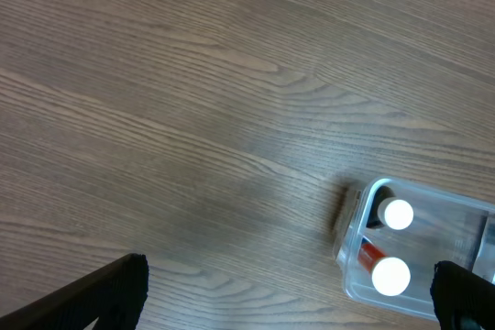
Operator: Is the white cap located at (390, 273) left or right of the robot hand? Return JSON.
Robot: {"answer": "right"}
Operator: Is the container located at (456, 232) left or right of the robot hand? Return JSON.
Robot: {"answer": "right"}
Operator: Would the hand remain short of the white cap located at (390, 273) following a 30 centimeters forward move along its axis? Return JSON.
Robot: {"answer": false}
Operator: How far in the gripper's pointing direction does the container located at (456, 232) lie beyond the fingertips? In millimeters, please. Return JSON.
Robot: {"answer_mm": 264}
